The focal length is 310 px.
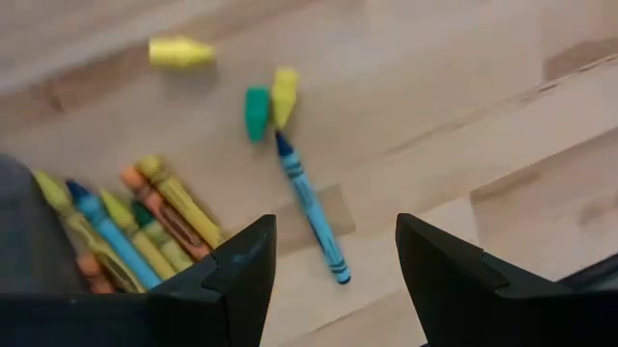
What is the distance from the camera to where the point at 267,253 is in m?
0.088

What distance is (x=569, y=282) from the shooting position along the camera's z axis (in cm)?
21.6

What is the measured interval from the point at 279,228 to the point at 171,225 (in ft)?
0.173

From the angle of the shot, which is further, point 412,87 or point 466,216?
point 466,216

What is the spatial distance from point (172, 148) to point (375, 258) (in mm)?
124

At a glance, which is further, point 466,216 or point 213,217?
point 466,216

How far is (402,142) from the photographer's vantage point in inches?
6.41

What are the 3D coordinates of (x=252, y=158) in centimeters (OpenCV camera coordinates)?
(-2.8, -0.8, 15.1)

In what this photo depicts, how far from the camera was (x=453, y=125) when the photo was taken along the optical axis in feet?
0.542

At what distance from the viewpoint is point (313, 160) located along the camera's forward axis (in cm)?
15.7

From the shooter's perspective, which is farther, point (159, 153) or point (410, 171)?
point (410, 171)

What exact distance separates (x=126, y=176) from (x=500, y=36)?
193mm

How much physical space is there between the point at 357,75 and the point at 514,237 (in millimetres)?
145

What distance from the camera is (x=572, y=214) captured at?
0.198 m

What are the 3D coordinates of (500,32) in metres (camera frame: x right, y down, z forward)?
(0.095, -0.072, 0.155)

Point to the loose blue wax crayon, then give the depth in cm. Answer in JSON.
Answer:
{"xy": [309, 206], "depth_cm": 16.1}

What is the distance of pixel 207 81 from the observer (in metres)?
0.137

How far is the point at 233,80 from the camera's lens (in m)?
0.139
